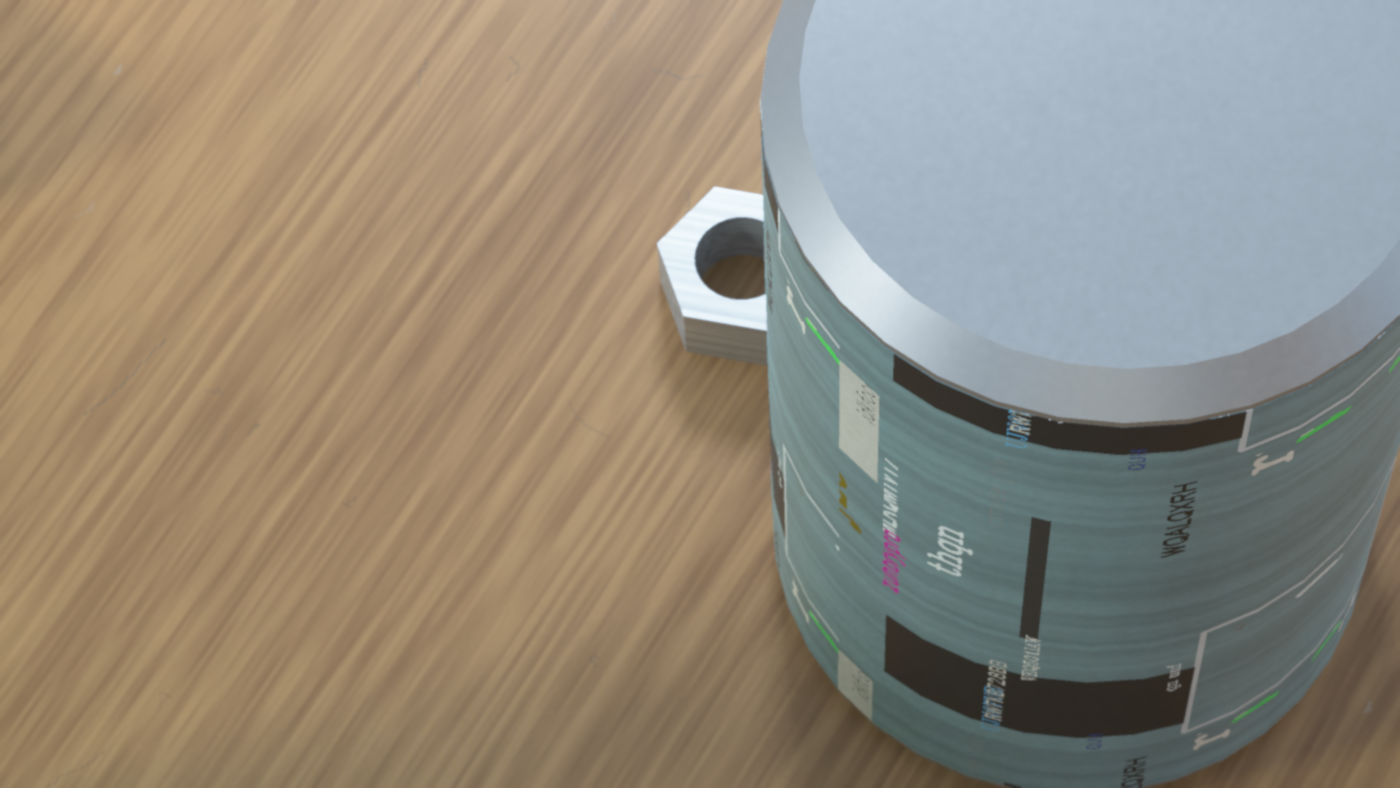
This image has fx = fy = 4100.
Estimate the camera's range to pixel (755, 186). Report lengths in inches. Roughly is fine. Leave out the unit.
21
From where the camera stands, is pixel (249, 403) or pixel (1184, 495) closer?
pixel (1184, 495)
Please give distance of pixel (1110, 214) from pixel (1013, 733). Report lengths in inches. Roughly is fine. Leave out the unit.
4
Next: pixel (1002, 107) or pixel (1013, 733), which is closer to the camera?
pixel (1002, 107)
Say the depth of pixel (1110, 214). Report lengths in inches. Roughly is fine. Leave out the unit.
16
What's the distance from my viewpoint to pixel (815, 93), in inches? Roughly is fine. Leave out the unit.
17
